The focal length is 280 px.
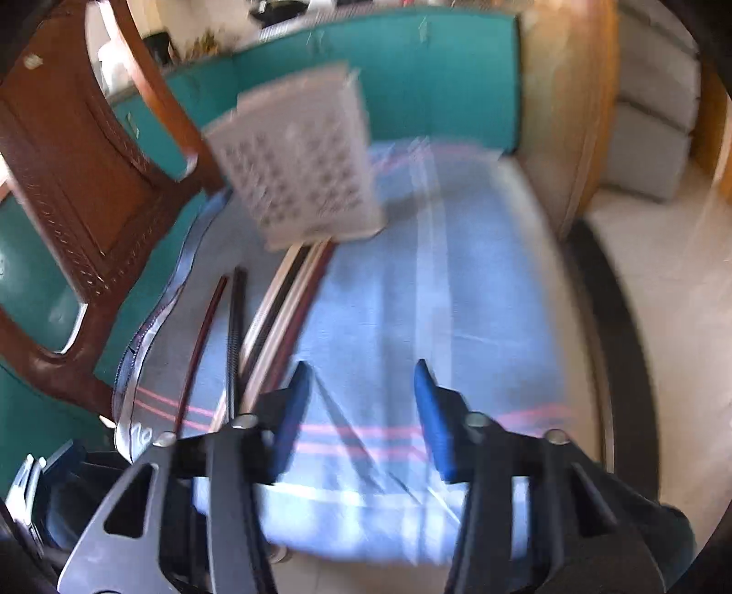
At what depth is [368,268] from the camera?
0.246m

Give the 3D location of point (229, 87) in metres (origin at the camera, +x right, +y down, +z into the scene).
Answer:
(-0.641, -1.013, 0.965)

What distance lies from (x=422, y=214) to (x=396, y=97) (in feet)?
3.617

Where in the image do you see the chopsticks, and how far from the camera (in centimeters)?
[284,311], 24.0 centimeters

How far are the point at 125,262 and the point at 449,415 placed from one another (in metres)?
0.430

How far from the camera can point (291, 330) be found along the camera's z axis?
22.6 centimetres

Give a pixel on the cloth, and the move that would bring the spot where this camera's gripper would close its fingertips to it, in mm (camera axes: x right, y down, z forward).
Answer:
[435,297], offset (54, -36, 77)

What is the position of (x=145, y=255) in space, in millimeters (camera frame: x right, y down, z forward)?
(-335, -63, 338)

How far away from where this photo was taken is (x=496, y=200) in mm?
272

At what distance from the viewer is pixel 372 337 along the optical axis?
0.201m

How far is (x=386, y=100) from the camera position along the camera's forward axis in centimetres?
103.4

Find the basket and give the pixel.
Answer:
[302,169]

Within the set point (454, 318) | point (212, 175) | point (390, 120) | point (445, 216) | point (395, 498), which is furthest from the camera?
point (390, 120)

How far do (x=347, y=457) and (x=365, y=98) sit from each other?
1328 mm

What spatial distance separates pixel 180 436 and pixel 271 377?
0.348 feet

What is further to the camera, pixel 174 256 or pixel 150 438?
pixel 174 256

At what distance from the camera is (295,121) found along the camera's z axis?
0.191 meters

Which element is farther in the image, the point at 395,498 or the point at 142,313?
the point at 142,313

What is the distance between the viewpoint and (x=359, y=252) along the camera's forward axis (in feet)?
0.854

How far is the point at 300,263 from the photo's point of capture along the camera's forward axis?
27.2cm
